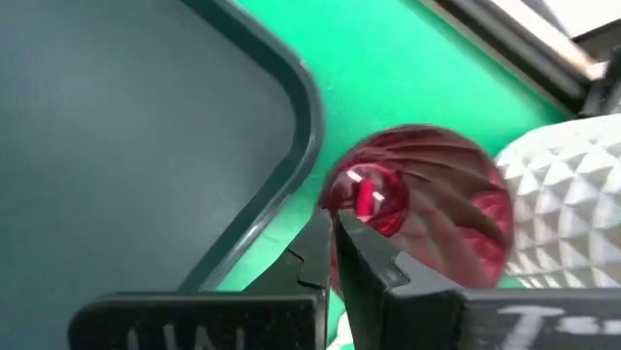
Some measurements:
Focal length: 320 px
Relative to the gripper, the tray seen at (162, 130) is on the left.
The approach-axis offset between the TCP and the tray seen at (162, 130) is 5.3 inches.
